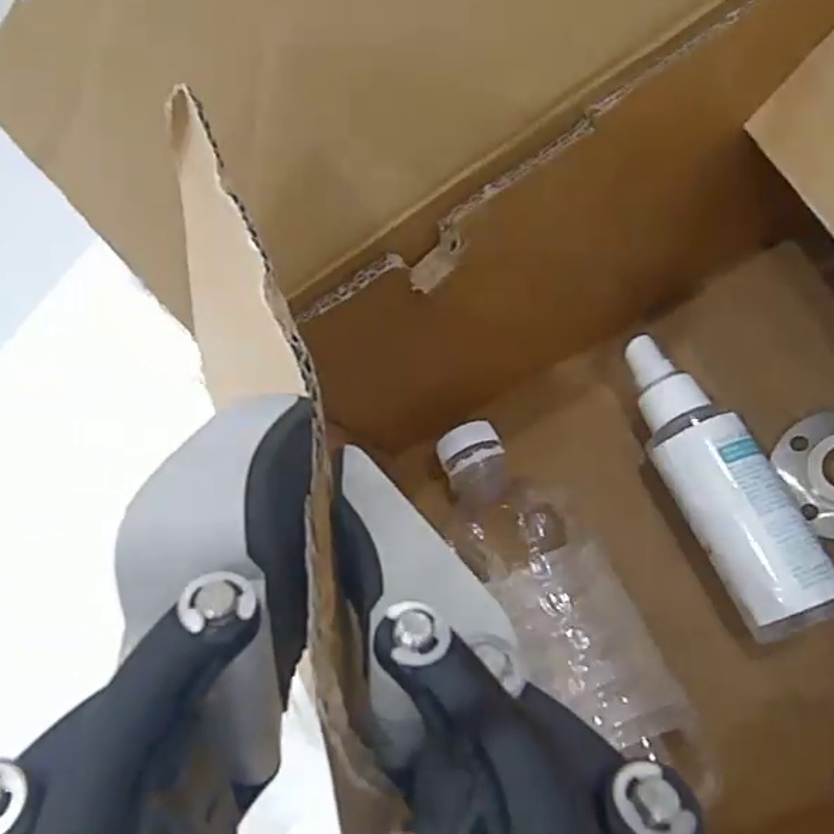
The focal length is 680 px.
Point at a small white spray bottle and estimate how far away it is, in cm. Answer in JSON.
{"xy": [771, 561], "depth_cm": 24.2}
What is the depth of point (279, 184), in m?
0.21
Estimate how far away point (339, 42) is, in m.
0.20
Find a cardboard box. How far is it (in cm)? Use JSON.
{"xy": [533, 20], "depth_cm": 19.0}
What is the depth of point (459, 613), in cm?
9.6
